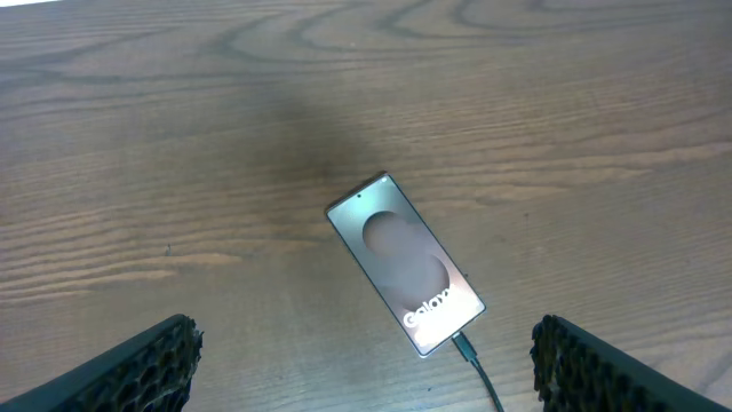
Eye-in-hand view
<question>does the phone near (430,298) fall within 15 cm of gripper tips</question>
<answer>no</answer>
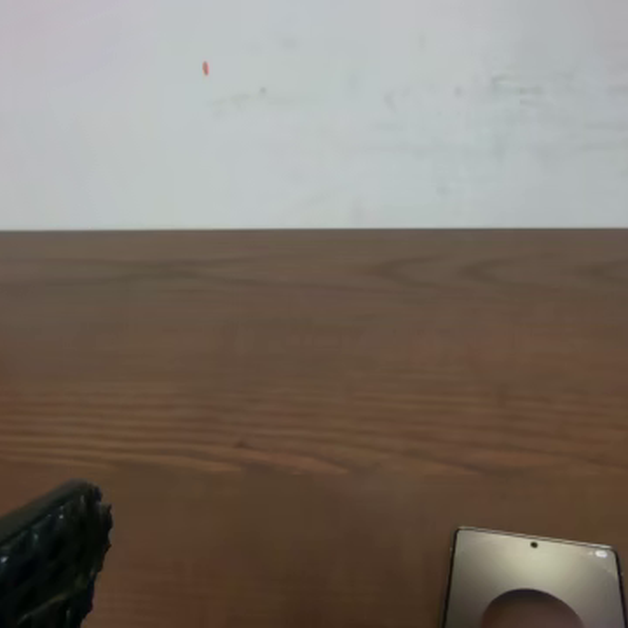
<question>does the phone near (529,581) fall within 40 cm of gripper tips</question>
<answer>yes</answer>
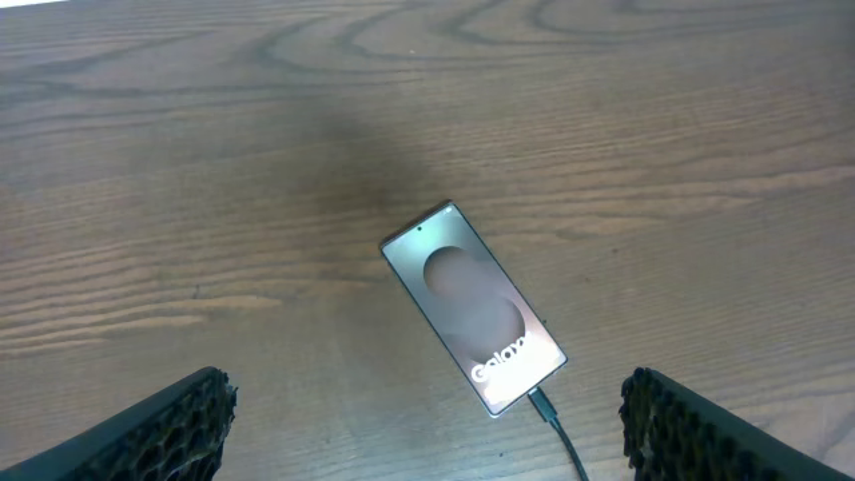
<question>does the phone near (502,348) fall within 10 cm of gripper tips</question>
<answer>no</answer>
